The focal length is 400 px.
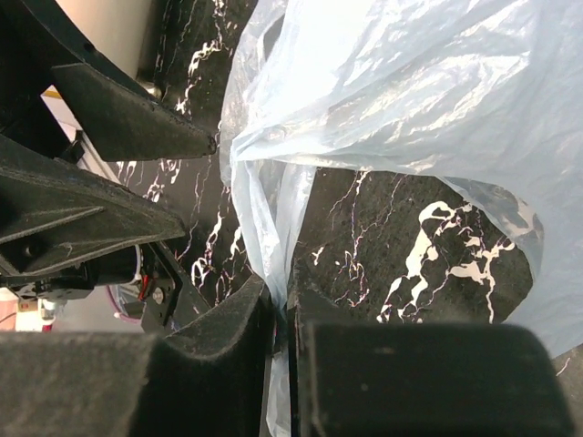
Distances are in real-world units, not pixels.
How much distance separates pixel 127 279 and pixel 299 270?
427 millimetres

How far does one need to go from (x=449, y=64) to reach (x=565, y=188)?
85 millimetres

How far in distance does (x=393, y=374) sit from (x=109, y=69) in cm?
22.6

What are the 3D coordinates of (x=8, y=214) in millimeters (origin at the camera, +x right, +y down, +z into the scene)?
(-125, -2, 176)

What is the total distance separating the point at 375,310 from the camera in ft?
0.86

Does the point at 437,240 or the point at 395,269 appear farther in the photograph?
the point at 395,269

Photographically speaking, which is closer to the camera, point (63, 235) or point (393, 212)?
point (63, 235)

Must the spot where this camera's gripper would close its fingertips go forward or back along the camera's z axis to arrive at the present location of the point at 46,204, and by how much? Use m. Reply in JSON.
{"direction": "forward", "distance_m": 0.023}

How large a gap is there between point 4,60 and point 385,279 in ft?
0.78

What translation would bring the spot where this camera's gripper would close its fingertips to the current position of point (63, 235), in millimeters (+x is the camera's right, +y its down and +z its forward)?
(-103, -11, 38)

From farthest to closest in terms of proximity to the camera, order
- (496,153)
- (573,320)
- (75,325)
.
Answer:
(75,325)
(496,153)
(573,320)

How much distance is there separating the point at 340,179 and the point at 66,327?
73.7 centimetres

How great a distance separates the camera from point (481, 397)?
0.097 ft

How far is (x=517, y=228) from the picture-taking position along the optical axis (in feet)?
0.66

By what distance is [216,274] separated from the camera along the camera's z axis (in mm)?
398

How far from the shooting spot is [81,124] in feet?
0.74

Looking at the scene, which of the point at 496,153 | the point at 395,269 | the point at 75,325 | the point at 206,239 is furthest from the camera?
the point at 75,325

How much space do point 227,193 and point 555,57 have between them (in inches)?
11.05

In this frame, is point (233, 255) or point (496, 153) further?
point (233, 255)

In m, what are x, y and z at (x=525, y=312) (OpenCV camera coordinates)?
(0.118, 0.048, 0.195)

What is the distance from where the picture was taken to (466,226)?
0.22m

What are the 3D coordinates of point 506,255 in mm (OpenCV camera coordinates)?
(113, 19, 204)

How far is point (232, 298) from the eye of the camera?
104 mm

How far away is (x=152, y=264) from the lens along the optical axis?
49.5 centimetres

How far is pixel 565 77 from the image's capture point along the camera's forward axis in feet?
0.60

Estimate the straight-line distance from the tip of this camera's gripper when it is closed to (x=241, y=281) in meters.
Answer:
0.23

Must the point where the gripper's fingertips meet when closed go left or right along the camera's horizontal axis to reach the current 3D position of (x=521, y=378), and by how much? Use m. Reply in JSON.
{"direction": "right", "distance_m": 0.022}
